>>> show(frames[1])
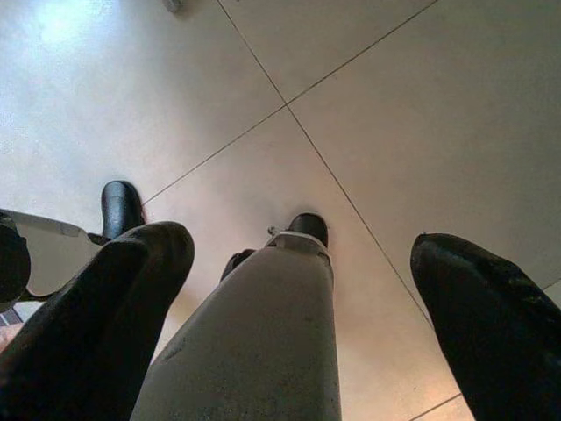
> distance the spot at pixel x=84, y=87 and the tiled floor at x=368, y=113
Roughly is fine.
19 in.
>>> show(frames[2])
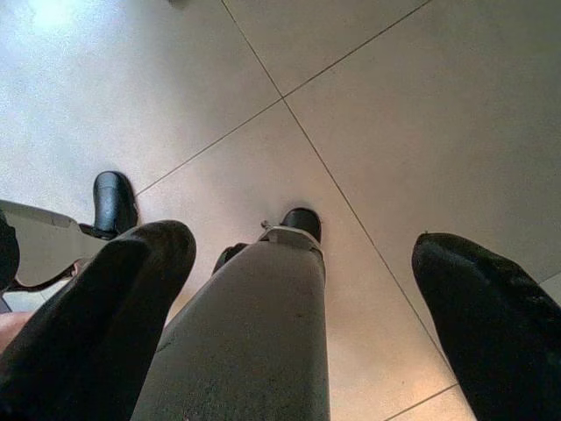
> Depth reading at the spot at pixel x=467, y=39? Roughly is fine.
21 in.
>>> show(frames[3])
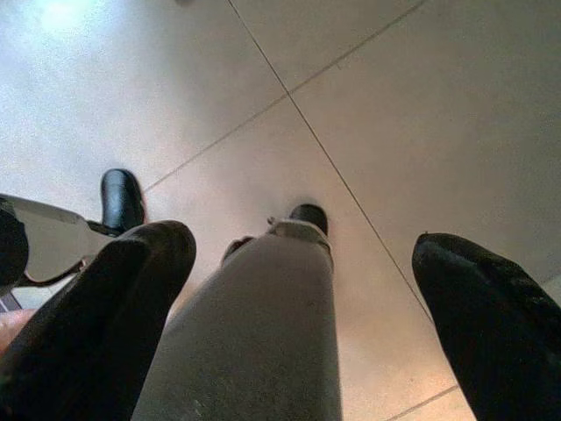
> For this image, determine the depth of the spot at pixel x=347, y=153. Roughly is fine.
23 in.
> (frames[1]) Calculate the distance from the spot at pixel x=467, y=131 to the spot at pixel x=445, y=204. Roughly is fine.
5 in.
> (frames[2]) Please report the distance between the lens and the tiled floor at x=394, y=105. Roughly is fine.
22 in.
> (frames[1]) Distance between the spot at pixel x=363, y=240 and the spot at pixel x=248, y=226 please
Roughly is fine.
8 in.
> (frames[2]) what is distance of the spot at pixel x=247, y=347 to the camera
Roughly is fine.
4 in.
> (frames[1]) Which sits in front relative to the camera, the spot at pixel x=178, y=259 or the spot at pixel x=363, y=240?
The spot at pixel x=178, y=259.
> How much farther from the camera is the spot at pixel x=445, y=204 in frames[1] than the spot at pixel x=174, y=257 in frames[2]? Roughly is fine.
19 in.
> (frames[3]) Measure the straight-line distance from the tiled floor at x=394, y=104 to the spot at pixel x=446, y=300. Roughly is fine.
21 in.
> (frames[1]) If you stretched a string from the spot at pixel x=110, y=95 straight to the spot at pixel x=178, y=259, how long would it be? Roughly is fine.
24 in.
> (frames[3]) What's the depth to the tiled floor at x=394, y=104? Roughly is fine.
22 in.
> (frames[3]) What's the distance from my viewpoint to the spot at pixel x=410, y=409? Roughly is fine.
25 in.
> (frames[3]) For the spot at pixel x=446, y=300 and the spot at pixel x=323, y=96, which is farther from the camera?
The spot at pixel x=323, y=96.
